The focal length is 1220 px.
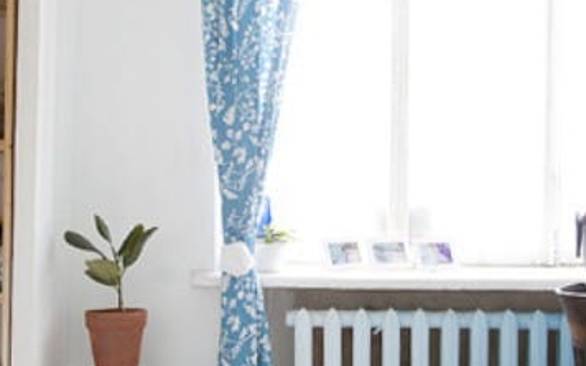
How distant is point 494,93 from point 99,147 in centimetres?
159

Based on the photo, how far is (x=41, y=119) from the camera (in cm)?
427

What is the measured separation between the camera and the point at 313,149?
4922mm

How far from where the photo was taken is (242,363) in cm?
443

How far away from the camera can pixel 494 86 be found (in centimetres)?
490

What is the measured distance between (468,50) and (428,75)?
0.19 metres

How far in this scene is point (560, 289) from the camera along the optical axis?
417cm

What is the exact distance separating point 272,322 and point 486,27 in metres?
1.46

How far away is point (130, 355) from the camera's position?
4270 millimetres

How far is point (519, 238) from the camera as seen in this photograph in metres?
4.92

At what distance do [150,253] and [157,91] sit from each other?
0.61 metres

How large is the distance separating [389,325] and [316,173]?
0.71m

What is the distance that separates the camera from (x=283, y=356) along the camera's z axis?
4.86 meters

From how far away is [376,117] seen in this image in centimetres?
493

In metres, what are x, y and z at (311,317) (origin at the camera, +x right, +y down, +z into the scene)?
(0.07, 0.51, 4.63)

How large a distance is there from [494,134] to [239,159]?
1.10 metres

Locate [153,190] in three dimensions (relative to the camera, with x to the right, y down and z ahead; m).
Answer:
(-0.53, 0.03, 4.64)

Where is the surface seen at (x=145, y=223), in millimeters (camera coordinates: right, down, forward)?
(-560, 152, 4651)
